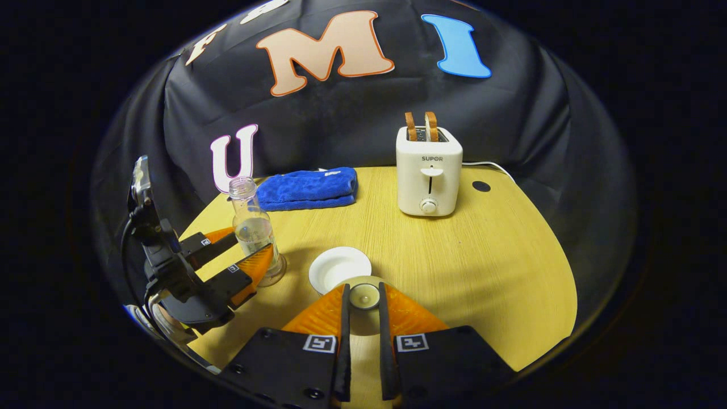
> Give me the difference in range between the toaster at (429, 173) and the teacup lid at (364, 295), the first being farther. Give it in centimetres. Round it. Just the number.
16
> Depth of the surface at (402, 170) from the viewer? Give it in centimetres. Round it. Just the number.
33
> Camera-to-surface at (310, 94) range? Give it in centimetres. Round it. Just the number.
44
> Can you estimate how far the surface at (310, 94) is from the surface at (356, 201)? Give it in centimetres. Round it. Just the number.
42
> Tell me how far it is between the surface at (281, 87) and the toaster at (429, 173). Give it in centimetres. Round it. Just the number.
54
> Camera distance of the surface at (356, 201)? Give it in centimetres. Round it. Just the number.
47
